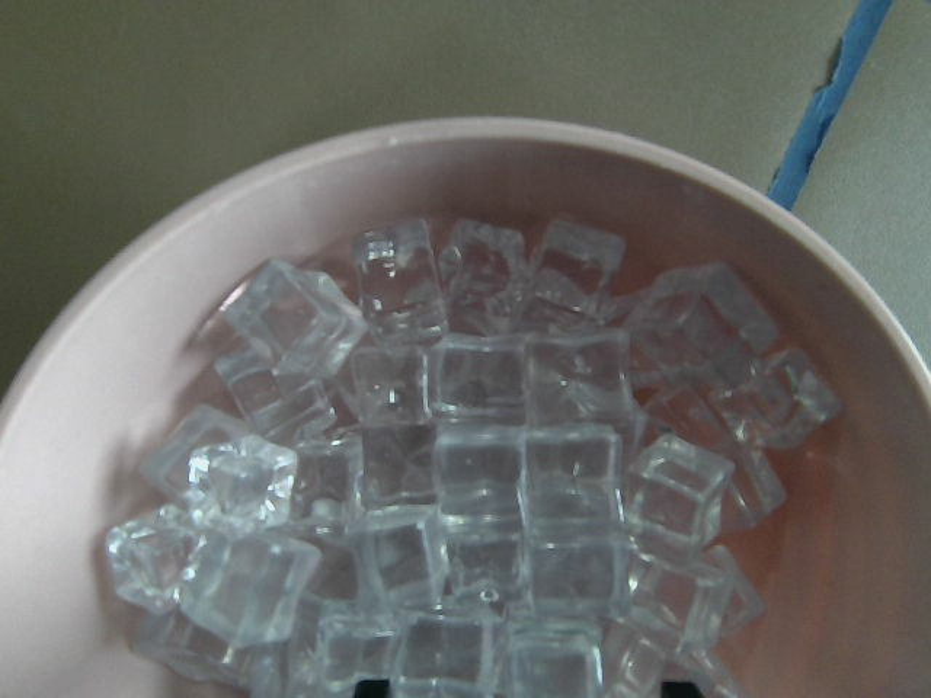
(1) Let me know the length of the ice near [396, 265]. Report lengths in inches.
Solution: 1.2
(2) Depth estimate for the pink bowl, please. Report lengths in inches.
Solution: 6.7
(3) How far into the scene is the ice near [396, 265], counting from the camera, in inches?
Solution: 6.6
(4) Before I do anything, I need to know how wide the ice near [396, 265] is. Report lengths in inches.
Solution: 0.8
